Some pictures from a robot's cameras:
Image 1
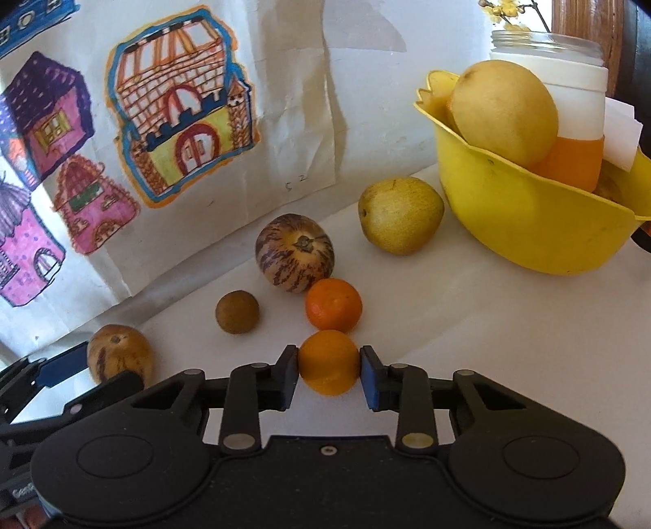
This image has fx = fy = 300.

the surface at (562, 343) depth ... 15.3 centimeters
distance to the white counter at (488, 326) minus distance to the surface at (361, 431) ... 2.6 centimeters
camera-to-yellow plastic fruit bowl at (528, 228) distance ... 14.8 centimeters
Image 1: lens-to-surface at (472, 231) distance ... 20.0 centimeters
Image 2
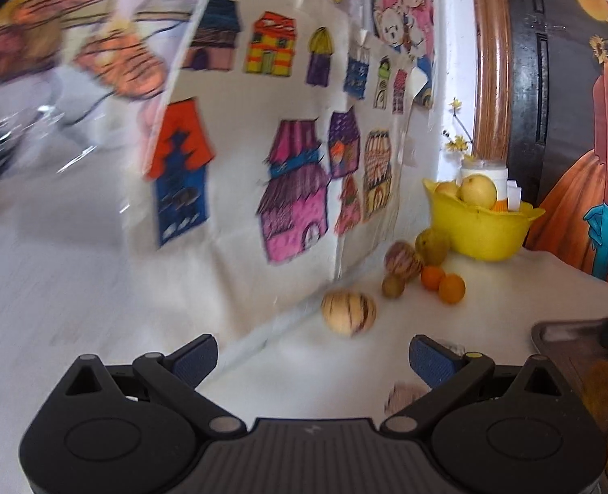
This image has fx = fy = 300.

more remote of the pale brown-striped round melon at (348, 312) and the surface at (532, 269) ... The surface at (532, 269)
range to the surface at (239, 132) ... 17.6 centimeters
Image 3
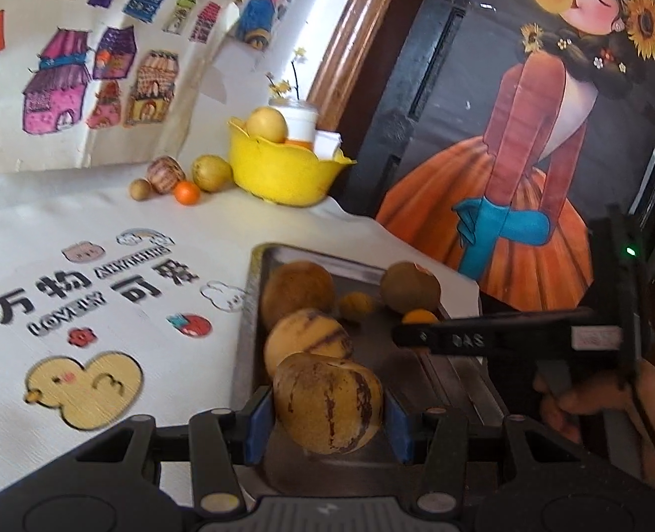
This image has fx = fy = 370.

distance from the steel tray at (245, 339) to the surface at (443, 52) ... 82.5 centimeters
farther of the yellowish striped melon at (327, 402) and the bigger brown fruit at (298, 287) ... The bigger brown fruit
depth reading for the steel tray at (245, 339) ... 22.9 centimeters
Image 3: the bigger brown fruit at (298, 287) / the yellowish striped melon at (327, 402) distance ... 13.2 centimeters
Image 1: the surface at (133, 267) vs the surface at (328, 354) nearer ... The surface at (328, 354)
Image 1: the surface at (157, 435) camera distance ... 5.0 centimeters
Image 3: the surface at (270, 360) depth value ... 20.7 centimeters
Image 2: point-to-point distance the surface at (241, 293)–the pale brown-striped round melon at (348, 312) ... 9.7 centimeters
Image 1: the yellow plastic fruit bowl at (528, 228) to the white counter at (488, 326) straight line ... 6.6 centimeters
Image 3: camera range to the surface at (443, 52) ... 74.1 centimeters
